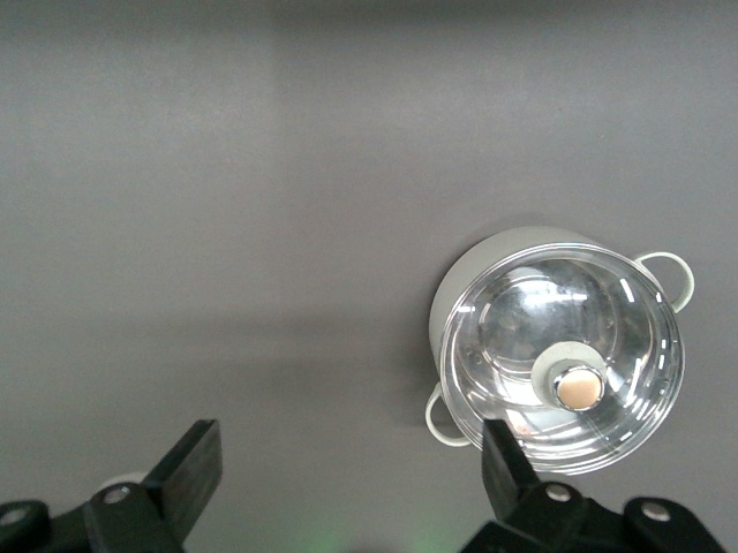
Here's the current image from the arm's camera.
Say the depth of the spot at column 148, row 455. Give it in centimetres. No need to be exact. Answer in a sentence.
The distance between the camera and the spot at column 148, row 455 comes out to 65 cm.
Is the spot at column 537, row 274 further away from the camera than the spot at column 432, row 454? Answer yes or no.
no
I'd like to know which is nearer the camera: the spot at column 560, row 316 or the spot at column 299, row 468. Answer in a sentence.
In this photo, of the spot at column 560, row 316 and the spot at column 299, row 468, the one closer to the camera is the spot at column 560, row 316.
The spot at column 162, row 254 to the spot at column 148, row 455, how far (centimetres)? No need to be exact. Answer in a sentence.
The direct distance between the spot at column 162, row 254 and the spot at column 148, row 455 works out to 30 cm.
